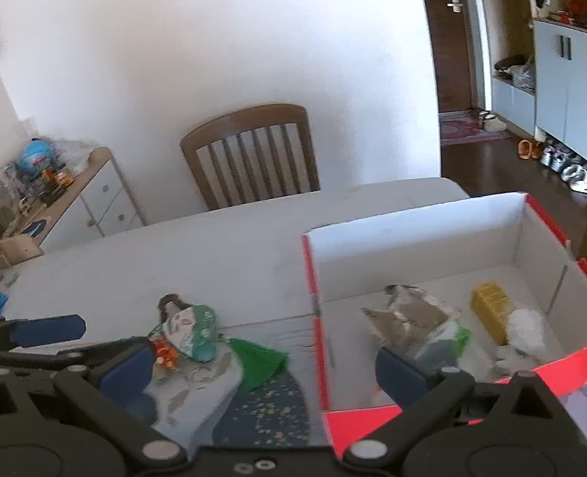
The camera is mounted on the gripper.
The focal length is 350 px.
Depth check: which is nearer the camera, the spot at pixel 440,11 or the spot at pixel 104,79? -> spot at pixel 104,79
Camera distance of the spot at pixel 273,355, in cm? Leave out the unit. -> 39.3
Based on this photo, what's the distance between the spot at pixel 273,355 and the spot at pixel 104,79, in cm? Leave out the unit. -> 123.5
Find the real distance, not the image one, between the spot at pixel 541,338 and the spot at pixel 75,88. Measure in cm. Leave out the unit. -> 152.4
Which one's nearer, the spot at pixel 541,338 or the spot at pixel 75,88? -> spot at pixel 541,338
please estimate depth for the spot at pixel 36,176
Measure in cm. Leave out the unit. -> 103.5
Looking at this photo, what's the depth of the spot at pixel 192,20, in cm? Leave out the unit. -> 101.9
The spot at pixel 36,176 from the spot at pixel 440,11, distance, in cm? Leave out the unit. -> 302.1
